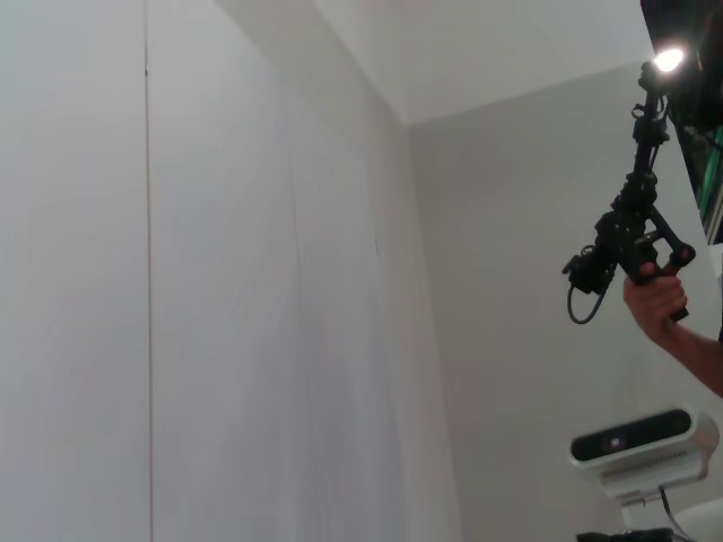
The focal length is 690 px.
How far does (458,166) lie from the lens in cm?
177.4

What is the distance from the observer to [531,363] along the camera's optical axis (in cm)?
157.2

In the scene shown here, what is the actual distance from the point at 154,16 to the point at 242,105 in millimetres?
189

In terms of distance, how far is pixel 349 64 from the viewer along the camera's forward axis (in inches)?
59.24

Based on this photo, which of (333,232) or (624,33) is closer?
(333,232)

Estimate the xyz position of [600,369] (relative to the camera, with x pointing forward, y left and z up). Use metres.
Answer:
(1.518, -0.540, -0.210)

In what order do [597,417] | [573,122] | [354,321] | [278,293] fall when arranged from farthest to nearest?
[573,122]
[597,417]
[354,321]
[278,293]

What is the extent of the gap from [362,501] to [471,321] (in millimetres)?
685

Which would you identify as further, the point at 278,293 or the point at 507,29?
the point at 507,29

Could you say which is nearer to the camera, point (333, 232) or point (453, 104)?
point (333, 232)

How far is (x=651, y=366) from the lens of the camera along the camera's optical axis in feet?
4.870

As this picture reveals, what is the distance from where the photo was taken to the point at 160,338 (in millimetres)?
709

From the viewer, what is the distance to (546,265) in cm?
162.2

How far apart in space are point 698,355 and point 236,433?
2.050 feet

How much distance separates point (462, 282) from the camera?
1.683 metres

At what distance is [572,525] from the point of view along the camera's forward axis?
1452 mm

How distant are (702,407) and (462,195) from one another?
2.361ft

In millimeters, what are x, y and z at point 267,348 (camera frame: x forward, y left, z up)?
(900, 113, -97)

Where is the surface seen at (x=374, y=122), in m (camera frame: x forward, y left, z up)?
(1.579, -0.047, 0.348)

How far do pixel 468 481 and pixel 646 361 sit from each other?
468 mm

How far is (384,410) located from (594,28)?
1141 millimetres

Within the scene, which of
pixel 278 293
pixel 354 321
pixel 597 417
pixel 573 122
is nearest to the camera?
pixel 278 293

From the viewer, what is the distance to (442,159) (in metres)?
1.797
